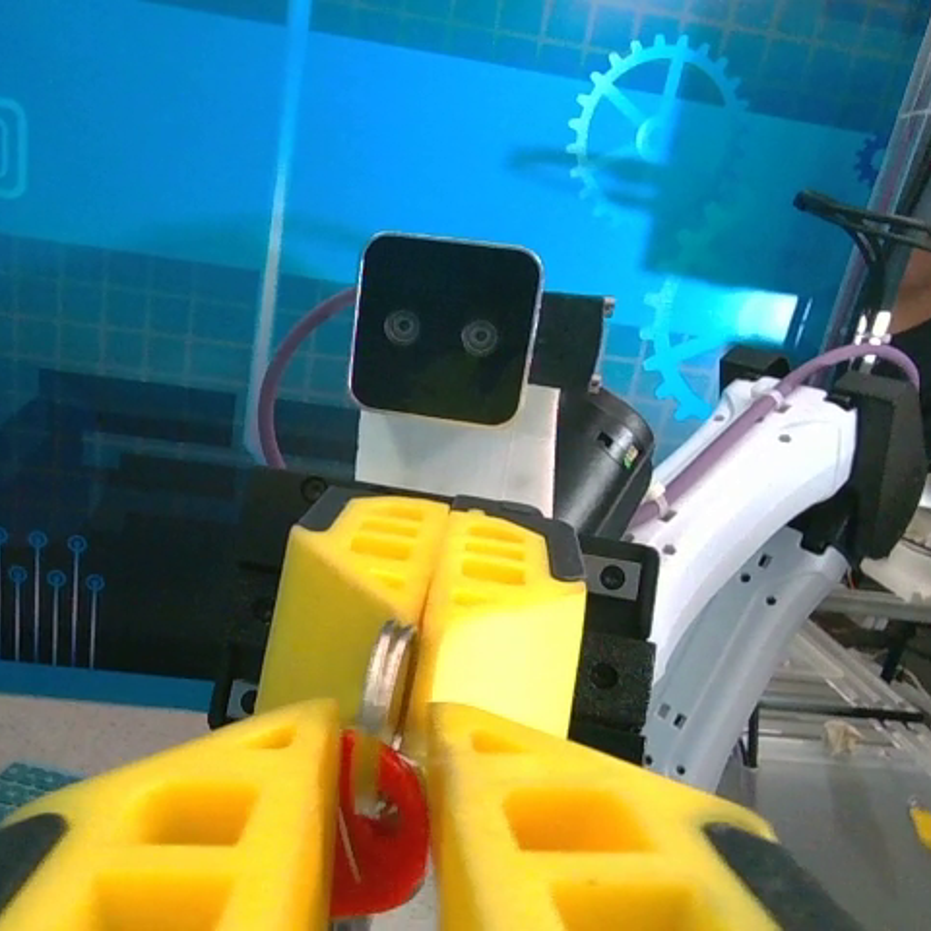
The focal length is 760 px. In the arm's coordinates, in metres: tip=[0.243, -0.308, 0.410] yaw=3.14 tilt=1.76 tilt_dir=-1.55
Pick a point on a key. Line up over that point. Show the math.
Key: pixel (385, 679)
Going straight down, the gripper lands at: (380, 741)
Gap right in the picture ≈ -0.001 m
Gap up in the picture ≈ 0.002 m
Picture right, in the arm's axes = (cos(yaw), sin(yaw)) = (cos(3.14), sin(3.14)) = (-1.000, 0.002)
Picture up, in the arm's axes = (-sin(yaw), cos(yaw)) = (-0.002, -1.000)
Move = gap right × picture right + gap up × picture up = -0.001 × (-1.000, 0.002) + 0.002 × (-0.002, -1.000) = (0.001, -0.002) m
Target = tip + move = (0.243, -0.308) + (0.001, -0.002) = (0.244, -0.310) m
Length of the move = √(0.001² + (-0.002)²) = 0.002 m
Lined up before the move (within 0.02 m)? 0.002 < 0.02, so yes
